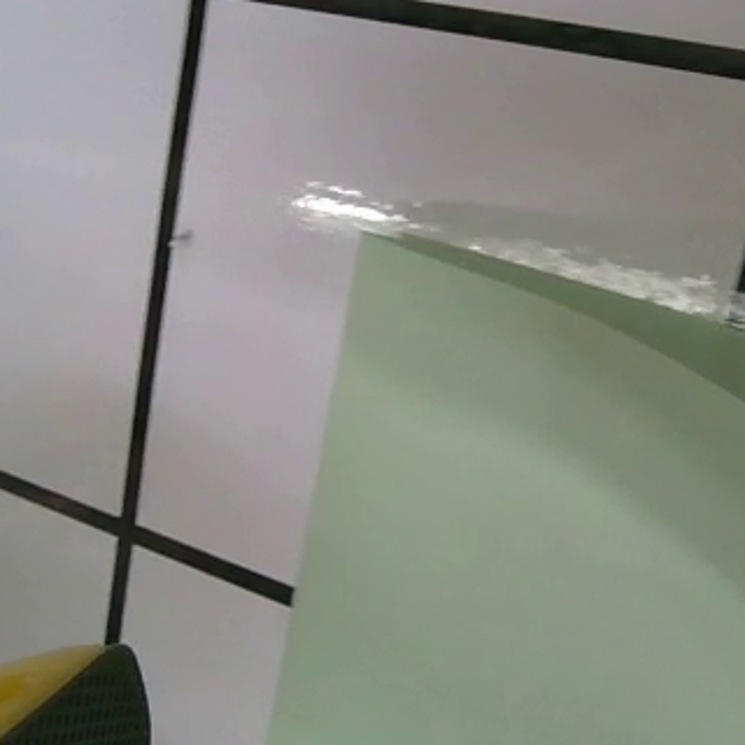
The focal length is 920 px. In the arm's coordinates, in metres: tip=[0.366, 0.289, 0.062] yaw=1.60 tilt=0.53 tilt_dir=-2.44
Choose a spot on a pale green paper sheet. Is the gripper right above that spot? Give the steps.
Pale green paper sheet: at (636, 548)
Spot straight below the gripper: (634, 559)
Error right in the picture ≈ 0.001 m
Error up in the picture ≈ 0.002 m
Picture right, in the arm's axes = (cos(yaw), sin(yaw)) = (cos(1.60), sin(1.60)) = (-0.029, 1.000)
Picture up, in the arm's axes = (-sin(yaw), cos(yaw)) = (-1.000, -0.029)
Move = error right × picture right + error up × picture up = 0.001 × (-0.029, 1.000) + 0.002 × (-1.000, -0.029) = (-0.002, 0.001) m
Target = tip + move = (0.366, 0.289) + (-0.002, 0.001) = (0.364, 0.290) m
Distance to move = √((-0.002)² + 0.001²) = 0.002 m
Lined up (within 0.02 m)? 0.002 < 0.02, so yes
